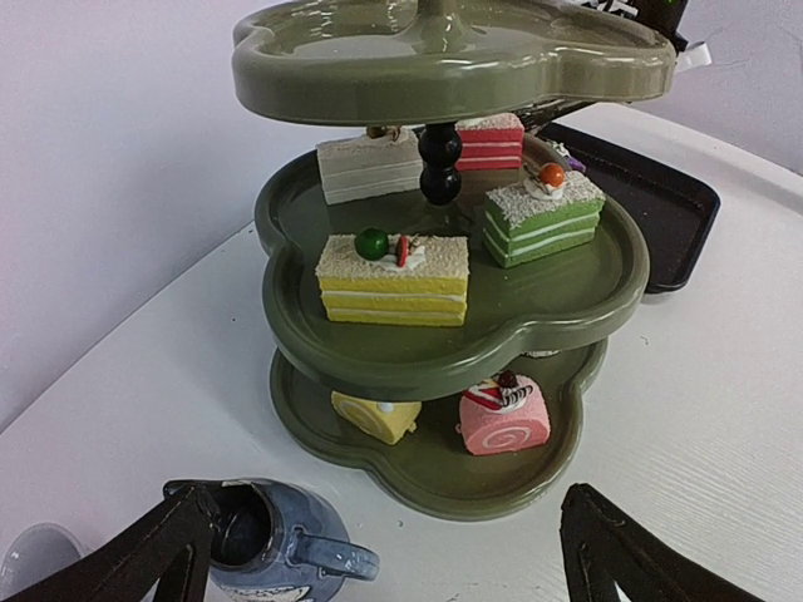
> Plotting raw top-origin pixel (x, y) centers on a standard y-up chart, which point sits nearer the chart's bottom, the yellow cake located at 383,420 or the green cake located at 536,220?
The green cake.
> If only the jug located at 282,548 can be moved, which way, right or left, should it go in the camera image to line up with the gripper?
Right.
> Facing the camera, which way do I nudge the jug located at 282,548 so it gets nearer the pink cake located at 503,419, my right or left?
Left.
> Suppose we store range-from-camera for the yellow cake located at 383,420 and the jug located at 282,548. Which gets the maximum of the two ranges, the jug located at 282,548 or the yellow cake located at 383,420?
The yellow cake.
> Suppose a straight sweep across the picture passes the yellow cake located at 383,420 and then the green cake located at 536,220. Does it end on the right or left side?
Right.
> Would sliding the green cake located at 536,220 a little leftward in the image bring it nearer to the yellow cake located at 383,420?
Yes.
